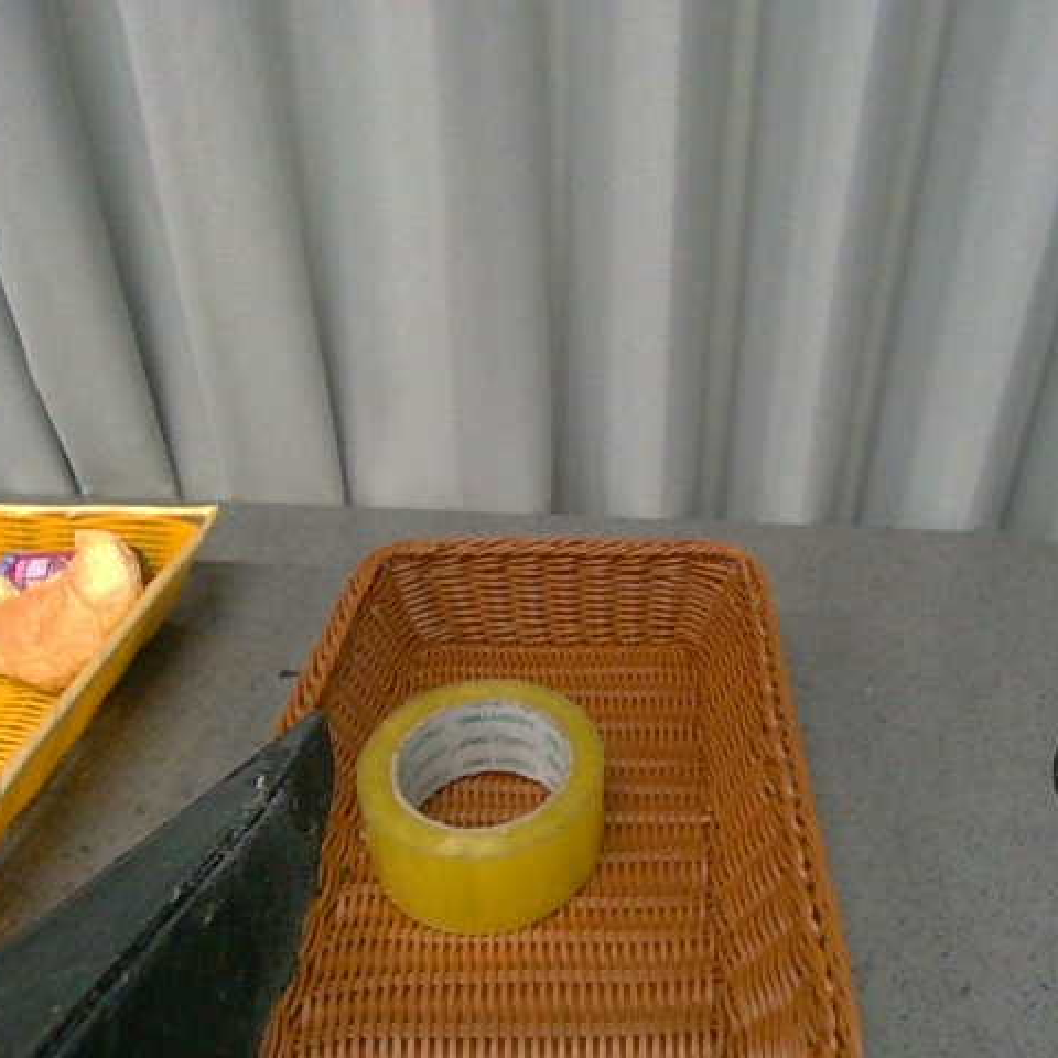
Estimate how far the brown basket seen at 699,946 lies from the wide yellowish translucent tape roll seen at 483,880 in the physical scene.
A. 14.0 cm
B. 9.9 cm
B. 9.9 cm
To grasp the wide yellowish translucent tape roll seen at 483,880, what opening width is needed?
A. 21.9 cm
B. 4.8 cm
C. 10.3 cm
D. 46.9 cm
C. 10.3 cm
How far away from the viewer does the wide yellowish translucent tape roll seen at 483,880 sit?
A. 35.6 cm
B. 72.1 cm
A. 35.6 cm
